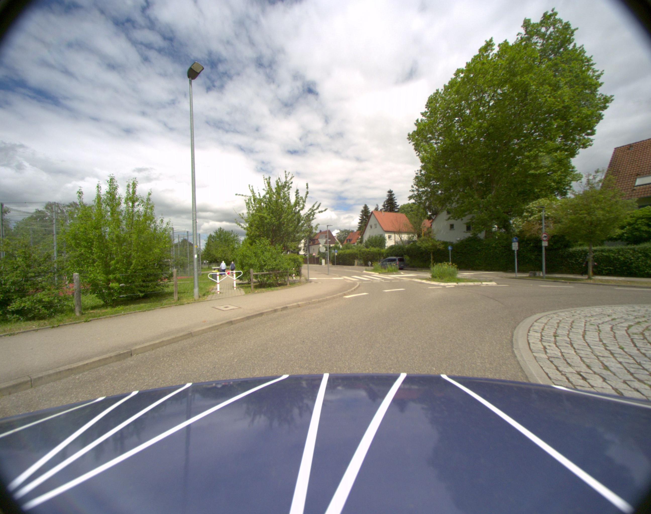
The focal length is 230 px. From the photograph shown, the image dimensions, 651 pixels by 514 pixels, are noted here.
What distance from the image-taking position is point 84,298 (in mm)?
6290

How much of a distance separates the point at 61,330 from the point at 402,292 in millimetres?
11457

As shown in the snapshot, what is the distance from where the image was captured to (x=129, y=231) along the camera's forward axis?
747 cm

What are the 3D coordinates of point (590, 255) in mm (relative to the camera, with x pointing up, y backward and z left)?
(263, -14663, -16899)

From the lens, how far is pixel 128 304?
8.52m

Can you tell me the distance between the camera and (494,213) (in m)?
23.8

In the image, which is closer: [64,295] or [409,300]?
[64,295]

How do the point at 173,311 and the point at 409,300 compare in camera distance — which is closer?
the point at 173,311

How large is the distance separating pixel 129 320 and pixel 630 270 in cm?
2761

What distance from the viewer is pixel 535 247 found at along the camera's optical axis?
66.5ft

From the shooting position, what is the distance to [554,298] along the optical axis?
9008 mm

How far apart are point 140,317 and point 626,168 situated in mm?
35974

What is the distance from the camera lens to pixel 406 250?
3285 cm

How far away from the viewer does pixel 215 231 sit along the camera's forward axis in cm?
7599

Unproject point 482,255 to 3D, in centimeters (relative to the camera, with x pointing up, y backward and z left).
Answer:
(47, -2395, -1632)

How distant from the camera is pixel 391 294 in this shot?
1063 cm

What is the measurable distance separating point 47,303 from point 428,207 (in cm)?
5772

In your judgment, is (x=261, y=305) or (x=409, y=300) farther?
(x=409, y=300)

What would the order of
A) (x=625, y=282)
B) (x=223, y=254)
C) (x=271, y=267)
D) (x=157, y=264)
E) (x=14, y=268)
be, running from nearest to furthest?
(x=14, y=268) → (x=157, y=264) → (x=271, y=267) → (x=625, y=282) → (x=223, y=254)

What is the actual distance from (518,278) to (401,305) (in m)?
14.3

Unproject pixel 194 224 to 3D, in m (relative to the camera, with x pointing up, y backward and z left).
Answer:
(1.24, -8.06, 4.66)

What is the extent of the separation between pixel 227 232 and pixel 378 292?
76.8 m

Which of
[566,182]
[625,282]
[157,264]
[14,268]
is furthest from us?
[566,182]
